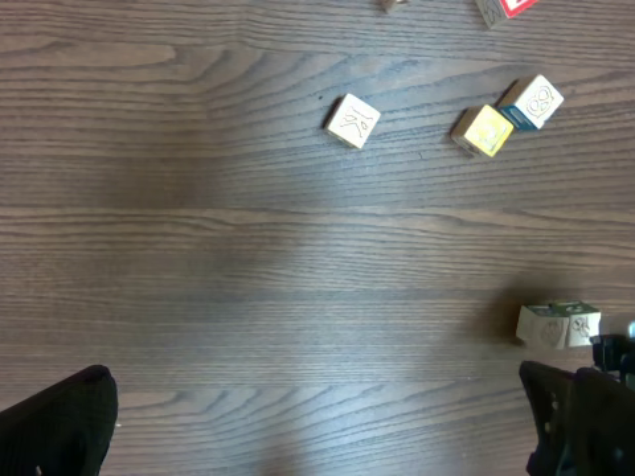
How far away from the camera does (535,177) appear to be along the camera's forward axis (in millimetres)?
365

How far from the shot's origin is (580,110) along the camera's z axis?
35.6cm

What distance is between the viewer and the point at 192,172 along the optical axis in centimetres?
34.1

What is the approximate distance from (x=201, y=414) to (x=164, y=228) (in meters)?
0.170

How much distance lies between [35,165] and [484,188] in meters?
0.358

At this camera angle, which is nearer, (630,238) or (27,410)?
(27,410)

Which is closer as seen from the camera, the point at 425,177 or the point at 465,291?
the point at 425,177

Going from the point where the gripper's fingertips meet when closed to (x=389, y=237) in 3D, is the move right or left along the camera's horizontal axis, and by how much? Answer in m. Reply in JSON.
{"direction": "right", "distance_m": 0.059}

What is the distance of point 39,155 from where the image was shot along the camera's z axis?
0.329 m

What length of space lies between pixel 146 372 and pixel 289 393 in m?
0.124

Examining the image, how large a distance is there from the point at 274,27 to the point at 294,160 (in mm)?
100

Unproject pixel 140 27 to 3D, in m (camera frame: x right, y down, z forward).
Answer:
(-0.129, -0.154, 0.317)

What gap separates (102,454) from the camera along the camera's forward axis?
0.089 m

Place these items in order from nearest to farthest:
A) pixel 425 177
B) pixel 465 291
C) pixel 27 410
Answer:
pixel 27 410 → pixel 425 177 → pixel 465 291

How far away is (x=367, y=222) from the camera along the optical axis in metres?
0.361

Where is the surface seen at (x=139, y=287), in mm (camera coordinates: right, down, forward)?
(-145, 40, 356)

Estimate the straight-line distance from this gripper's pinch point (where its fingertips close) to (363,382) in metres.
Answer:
0.315

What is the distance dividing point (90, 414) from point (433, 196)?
1.050 feet

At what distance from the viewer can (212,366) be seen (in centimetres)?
37.6

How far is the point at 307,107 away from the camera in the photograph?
0.338m

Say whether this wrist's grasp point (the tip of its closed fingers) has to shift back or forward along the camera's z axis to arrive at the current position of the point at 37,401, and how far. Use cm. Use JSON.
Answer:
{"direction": "back", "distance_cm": 2.2}

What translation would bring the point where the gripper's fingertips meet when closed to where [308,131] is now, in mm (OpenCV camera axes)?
(-9, -118, 247)

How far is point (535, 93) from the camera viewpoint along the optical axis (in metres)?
0.319

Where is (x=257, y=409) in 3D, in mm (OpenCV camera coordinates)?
(-54, 154, 388)

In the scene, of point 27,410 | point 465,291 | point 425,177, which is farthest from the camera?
point 465,291

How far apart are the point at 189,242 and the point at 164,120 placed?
96mm

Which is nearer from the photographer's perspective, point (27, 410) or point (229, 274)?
point (27, 410)
